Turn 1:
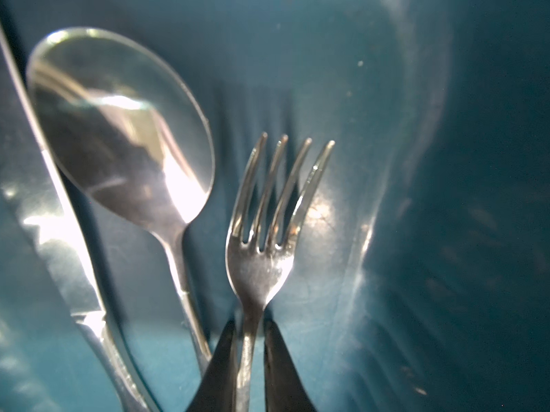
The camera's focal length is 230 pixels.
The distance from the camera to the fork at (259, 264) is 78 mm.
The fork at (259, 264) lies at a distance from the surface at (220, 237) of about 16 mm.
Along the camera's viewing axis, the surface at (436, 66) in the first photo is 60 mm out.
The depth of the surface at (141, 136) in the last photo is 55 mm.
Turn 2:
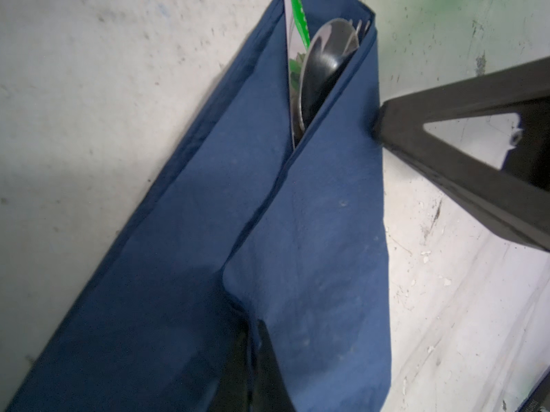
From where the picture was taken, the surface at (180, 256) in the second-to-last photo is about 72 mm away.
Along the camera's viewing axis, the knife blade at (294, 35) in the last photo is 97 mm out.
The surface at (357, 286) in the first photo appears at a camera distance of 93 mm.
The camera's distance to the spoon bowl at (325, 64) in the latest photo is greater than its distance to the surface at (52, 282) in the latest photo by 34 mm.
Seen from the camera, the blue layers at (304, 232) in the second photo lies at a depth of 105 mm.
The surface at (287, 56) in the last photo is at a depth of 96 mm.
